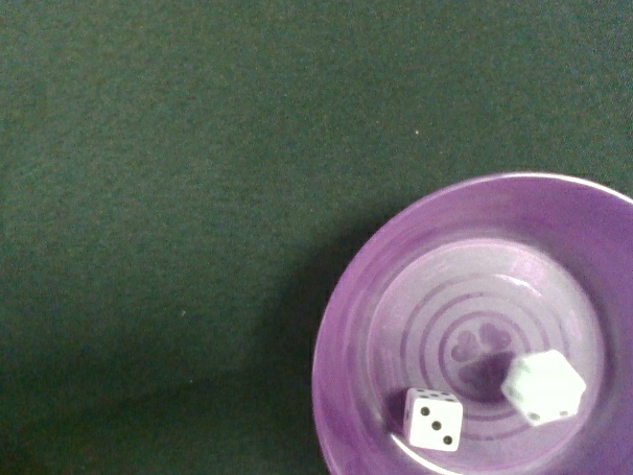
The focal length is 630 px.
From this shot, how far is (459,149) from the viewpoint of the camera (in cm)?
22.1

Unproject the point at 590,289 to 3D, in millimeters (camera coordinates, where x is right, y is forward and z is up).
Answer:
(92, 215, -18)

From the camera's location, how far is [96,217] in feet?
0.73

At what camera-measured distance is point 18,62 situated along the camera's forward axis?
0.22 m

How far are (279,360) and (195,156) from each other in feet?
0.25

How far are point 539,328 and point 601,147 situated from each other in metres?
0.07

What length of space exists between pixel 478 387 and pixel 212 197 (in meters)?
0.11

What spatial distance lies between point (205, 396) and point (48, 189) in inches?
3.56

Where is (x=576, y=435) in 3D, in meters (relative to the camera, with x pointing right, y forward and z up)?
(0.088, 0.217, -0.068)

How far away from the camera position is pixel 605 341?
0.22 metres

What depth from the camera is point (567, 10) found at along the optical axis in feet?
0.72

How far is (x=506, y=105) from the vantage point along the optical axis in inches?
8.68

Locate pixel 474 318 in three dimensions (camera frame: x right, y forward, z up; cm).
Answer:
(5.5, 21.9, -2.8)

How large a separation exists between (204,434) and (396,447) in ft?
0.22

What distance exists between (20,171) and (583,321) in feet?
0.66

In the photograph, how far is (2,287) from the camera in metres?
0.22

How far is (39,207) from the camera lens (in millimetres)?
223

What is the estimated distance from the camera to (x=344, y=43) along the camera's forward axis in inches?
8.72
